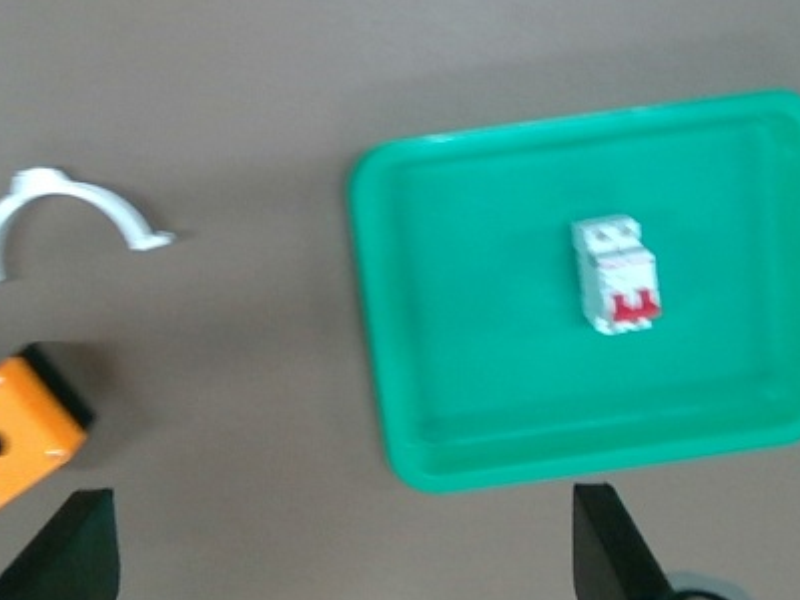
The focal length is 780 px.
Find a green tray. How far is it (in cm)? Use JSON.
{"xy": [504, 390], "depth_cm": 59.0}
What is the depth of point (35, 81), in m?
0.538
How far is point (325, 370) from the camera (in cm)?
58.3
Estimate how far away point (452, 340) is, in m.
0.583
